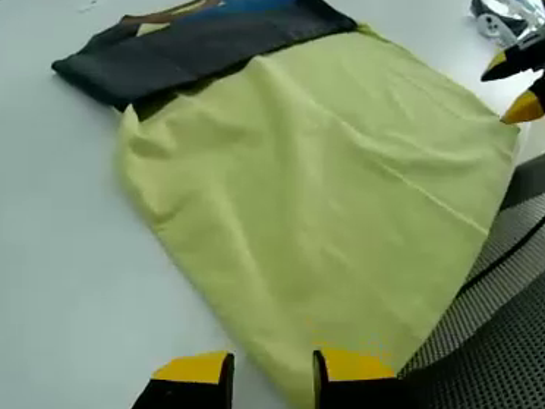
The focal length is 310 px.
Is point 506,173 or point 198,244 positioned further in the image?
point 506,173

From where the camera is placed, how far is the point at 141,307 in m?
0.140

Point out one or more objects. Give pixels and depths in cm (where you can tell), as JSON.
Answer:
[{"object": "yellow-green garment", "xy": [311, 186], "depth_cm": 19.2}, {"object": "round white table", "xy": [0, 229]}]

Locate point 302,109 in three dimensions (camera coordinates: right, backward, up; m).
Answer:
(0.023, -0.230, 0.073)

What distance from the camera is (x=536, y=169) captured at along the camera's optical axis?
23.3 centimetres

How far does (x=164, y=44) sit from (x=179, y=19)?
68mm

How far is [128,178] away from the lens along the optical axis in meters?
0.170

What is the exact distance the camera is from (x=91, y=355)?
122 millimetres

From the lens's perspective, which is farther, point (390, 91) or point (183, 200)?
point (390, 91)

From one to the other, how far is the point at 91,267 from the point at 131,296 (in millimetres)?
30

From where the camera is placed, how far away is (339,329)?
0.144 m

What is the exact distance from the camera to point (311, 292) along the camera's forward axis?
0.504 feet

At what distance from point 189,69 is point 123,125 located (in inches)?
3.43

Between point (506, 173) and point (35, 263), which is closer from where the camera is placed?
point (35, 263)

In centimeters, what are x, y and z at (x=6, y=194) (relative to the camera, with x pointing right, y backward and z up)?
(-19.3, -16.4, 1.0)

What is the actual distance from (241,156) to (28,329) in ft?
0.554

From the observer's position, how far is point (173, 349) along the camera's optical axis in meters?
0.131

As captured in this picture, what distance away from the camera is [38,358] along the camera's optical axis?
11.4cm
